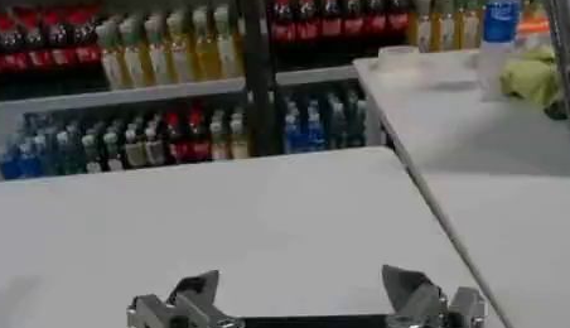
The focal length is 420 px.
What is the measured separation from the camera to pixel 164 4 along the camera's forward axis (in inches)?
61.34

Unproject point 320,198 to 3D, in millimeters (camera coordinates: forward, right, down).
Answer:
(528, 46, 44)

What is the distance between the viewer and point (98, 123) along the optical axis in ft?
5.061

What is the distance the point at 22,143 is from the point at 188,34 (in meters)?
0.729

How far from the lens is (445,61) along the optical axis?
1.096 m

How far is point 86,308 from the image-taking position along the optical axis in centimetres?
38.5

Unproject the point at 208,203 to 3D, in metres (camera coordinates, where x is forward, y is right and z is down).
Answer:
(0.541, -0.098, 0.052)

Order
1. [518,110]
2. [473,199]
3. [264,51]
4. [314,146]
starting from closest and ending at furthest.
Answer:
1. [473,199]
2. [518,110]
3. [264,51]
4. [314,146]

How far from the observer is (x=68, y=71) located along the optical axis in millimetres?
1365

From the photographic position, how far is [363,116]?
4.660ft

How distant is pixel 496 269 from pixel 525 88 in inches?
20.08

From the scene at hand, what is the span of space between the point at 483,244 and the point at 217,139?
1.111 metres

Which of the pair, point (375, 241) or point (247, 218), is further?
point (247, 218)

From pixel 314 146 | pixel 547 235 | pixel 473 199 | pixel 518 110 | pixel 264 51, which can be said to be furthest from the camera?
pixel 314 146

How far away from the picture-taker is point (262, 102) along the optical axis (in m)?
1.306

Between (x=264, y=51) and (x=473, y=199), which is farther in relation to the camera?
(x=264, y=51)

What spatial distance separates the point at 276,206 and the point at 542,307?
11.78 inches

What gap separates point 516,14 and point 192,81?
0.927 meters

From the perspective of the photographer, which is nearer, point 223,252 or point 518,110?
point 223,252

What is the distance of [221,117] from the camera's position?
58.66 inches

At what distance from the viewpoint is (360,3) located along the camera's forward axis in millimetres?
1316

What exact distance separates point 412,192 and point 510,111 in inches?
13.98

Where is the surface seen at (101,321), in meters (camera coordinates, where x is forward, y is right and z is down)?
(0.370, -0.166, 0.142)
